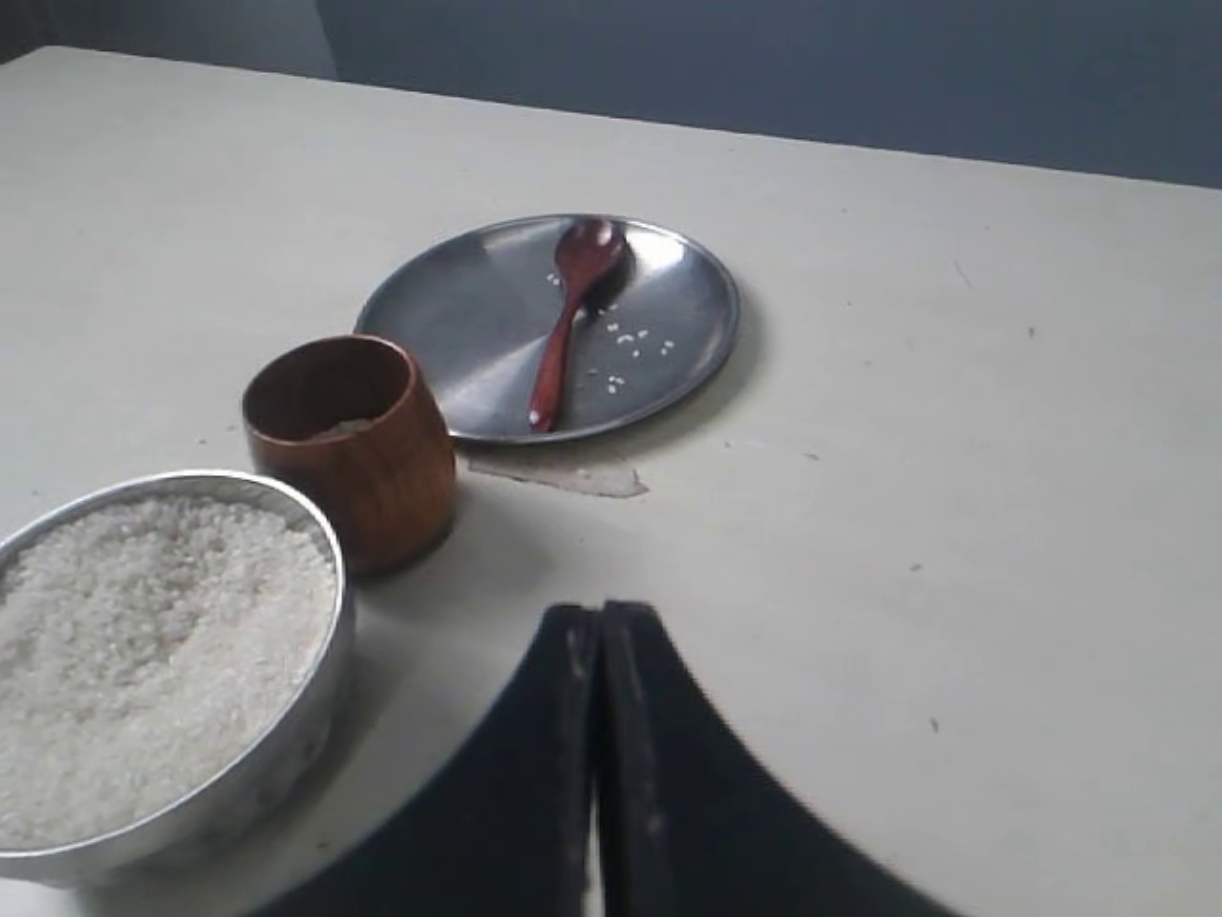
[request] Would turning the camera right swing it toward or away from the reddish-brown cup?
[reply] away from
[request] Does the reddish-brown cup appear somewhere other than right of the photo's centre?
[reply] yes
